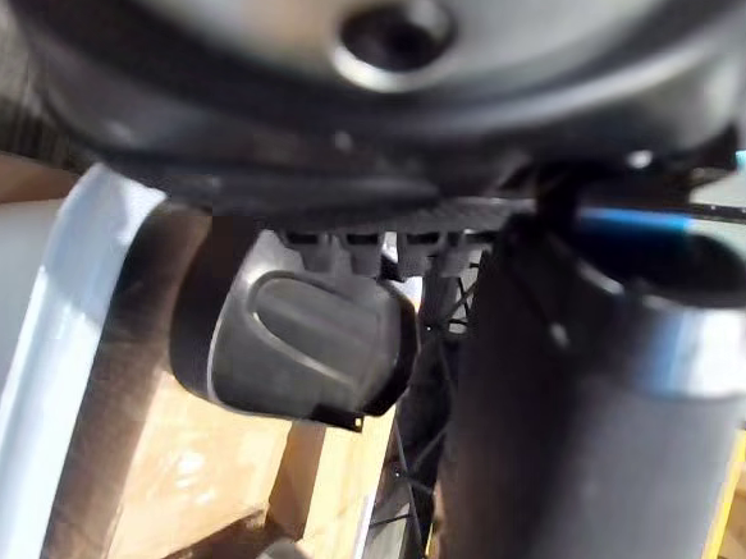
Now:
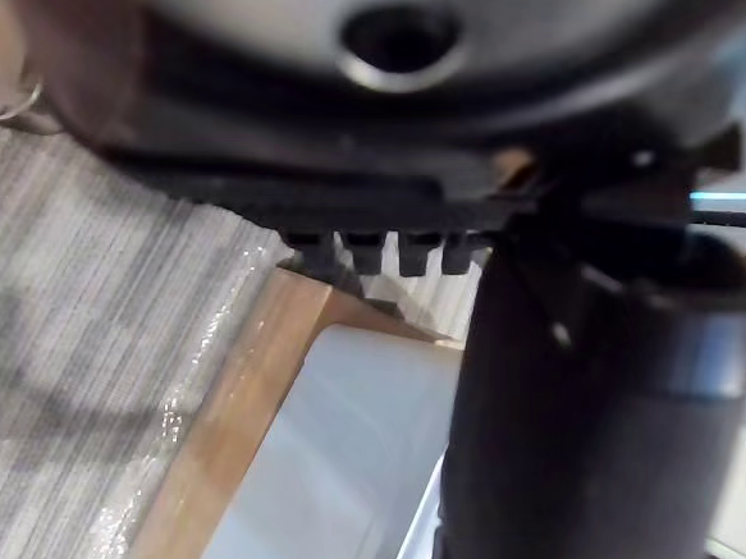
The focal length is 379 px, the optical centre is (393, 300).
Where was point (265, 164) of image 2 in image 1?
on the gripper
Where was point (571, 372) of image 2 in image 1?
on the gripper
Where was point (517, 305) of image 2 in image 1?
on the gripper
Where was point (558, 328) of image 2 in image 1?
on the gripper
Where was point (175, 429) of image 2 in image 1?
out of view
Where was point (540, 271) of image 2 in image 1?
on the gripper
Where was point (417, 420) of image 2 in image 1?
[3, 355]
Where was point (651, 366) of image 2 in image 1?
on the gripper
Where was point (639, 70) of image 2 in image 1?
moved
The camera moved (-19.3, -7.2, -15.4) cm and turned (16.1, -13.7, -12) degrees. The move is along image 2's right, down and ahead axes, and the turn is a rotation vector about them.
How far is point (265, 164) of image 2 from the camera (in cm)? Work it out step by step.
Same point in image 1: it moves with the camera, so can't triangulate
Depth ≈ 5.2 cm
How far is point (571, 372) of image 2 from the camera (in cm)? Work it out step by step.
Same point in image 1: it moves with the camera, so can't triangulate
Depth ≈ 4.7 cm
